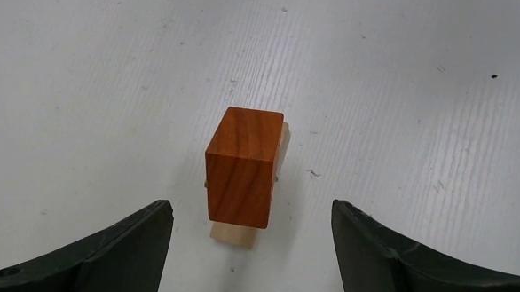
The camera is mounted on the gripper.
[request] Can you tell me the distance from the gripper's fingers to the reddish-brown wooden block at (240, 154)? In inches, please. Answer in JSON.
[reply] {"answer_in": 0.9}
